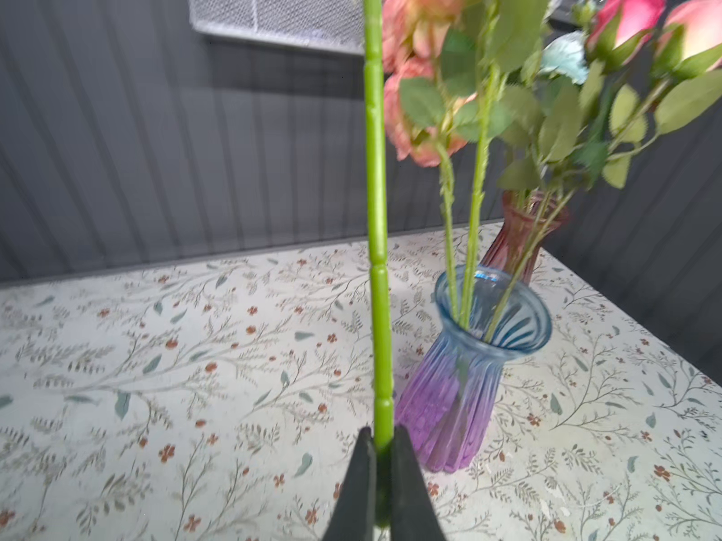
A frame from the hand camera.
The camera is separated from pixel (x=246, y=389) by 0.417 m.
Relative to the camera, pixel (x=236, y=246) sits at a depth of 0.661 m.
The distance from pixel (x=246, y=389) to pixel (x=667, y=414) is 0.624 m.
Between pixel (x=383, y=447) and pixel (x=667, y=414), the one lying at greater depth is pixel (x=667, y=414).
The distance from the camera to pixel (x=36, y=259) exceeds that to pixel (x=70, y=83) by 0.110 m.
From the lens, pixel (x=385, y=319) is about 0.083 m away.
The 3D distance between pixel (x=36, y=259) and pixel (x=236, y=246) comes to 0.304 m.
